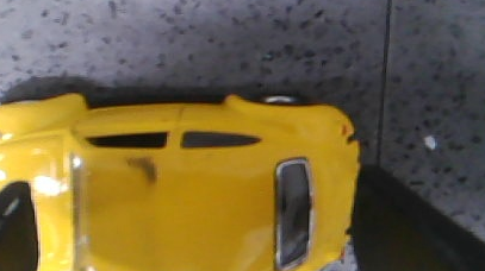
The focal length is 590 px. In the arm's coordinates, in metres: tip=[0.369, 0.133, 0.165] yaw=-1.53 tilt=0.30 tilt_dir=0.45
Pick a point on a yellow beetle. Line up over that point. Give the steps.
Yellow beetle: at (186, 200)
Going straight down, the gripper lands at: (211, 196)
Gap right in the picture ~ -0.006 m
Gap up in the picture ~ -0.001 m
Picture right, in the arm's axes = (cos(yaw), sin(yaw)) = (cos(-1.53), sin(-1.53)) = (0.041, -0.999)
Picture up, in the arm's axes = (-sin(yaw), cos(yaw)) = (0.999, 0.041)
Move = gap right * picture right + gap up * picture up = -0.006 * (0.041, -0.999) + (-0.001) * (0.999, 0.041) = (-0.001, 0.006) m
New position = tip + move = (0.369, 0.133) + (-0.001, 0.006) = (0.368, 0.139) m
Length of the move = sqrt((-0.001)**2 + 0.006**2) = 0.006 m
Lined up before moving (within 0.02 m)? 0.006 < 0.02, so yes
